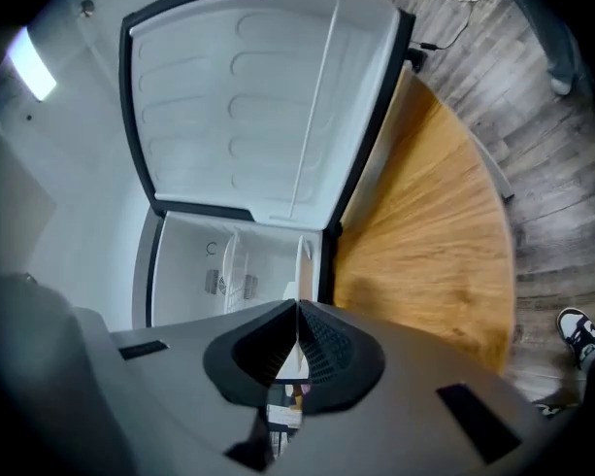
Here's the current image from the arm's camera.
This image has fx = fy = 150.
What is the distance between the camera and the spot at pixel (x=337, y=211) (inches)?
11.3 in.

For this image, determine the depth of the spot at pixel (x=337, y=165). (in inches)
8.0 in.

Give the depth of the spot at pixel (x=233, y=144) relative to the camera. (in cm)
19.9 cm.

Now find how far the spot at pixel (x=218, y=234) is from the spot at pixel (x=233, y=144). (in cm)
35.4 cm.

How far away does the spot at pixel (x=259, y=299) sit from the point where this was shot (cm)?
51.4 cm.

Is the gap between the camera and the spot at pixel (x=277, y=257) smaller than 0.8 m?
Yep.

